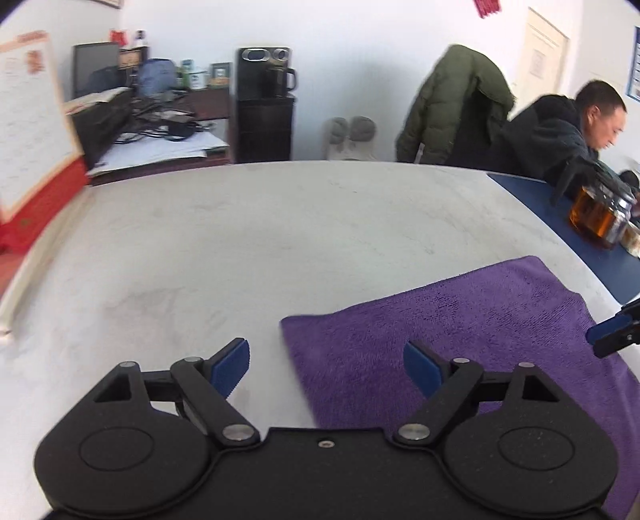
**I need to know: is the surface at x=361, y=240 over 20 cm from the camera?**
Yes

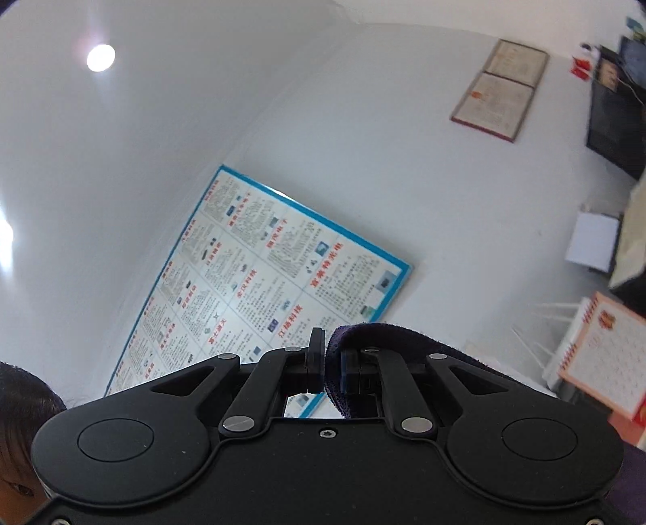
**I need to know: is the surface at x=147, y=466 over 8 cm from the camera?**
No

